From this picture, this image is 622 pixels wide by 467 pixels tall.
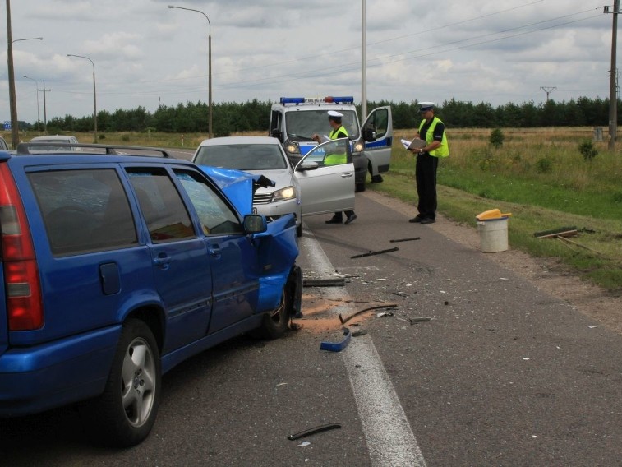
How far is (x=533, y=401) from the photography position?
5.28 metres

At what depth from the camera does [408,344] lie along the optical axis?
6784mm

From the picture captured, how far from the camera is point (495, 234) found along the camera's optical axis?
459 inches

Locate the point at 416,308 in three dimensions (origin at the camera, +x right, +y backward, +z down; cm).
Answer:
(105, -817, 75)

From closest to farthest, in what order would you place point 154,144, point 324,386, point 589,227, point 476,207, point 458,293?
point 324,386 < point 458,293 < point 589,227 < point 476,207 < point 154,144

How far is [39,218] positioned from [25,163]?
12.5 inches

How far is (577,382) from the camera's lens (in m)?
5.70

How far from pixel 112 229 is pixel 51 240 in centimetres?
59

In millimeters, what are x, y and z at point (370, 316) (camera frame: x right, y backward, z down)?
(562, -7831, 785)

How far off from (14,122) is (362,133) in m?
16.3

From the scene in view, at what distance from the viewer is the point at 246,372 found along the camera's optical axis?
6059 mm

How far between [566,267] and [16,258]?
789cm

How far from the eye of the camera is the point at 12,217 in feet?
12.8

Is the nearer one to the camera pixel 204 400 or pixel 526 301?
pixel 204 400

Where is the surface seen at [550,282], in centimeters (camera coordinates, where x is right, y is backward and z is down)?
(274, -947, 56)

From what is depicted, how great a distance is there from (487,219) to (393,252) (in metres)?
1.39

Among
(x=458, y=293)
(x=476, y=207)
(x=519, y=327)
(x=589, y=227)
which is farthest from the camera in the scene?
(x=476, y=207)

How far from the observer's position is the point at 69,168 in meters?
4.46

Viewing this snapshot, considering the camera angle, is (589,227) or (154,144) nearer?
(589,227)

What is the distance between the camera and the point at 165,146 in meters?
68.2

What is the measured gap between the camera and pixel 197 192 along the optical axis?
6120mm

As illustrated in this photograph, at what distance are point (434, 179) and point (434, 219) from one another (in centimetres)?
88

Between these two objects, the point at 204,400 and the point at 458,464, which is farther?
the point at 204,400
